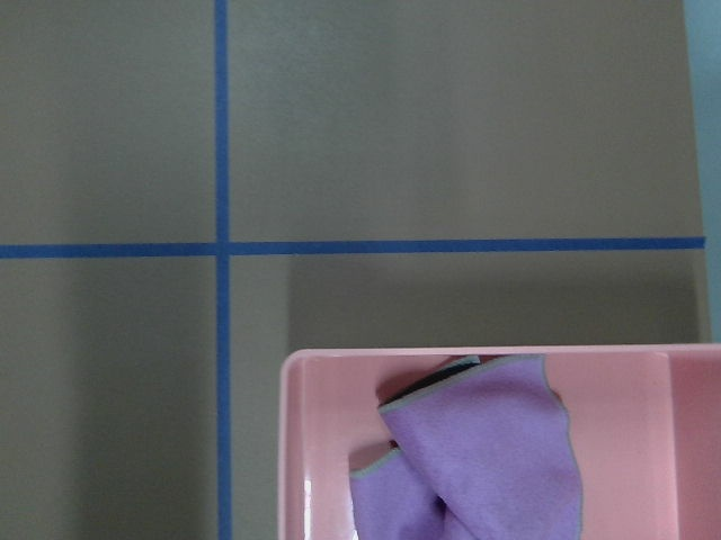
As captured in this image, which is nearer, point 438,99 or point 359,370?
point 359,370

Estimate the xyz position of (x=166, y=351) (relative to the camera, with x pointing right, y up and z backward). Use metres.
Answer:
(-0.148, -0.063, -0.393)

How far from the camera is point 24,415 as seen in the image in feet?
1.246

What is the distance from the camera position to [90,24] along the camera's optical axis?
40.6cm

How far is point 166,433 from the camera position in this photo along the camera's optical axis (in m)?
0.388

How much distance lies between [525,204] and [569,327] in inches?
4.24

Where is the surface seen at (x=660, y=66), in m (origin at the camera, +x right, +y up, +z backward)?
(0.259, 0.175, -0.451)

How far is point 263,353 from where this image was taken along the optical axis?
0.400m

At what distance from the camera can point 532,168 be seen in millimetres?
433

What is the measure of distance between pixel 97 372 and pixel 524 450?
0.321 meters

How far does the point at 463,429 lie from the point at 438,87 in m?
0.272

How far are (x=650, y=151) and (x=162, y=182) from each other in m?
0.404

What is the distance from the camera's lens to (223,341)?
1.305 ft

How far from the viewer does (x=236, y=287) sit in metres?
0.402

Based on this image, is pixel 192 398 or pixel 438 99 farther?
pixel 438 99

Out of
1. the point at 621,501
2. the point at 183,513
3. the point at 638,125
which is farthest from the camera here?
the point at 638,125

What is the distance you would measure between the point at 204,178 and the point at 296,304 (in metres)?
0.122

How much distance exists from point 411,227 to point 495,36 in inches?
7.06

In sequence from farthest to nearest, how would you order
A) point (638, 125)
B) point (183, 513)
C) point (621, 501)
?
point (638, 125), point (621, 501), point (183, 513)

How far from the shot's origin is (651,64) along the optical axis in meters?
0.450

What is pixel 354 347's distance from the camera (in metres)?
0.407

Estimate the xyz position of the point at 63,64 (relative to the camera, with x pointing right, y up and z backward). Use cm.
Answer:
(-23.1, 15.8, -40.2)
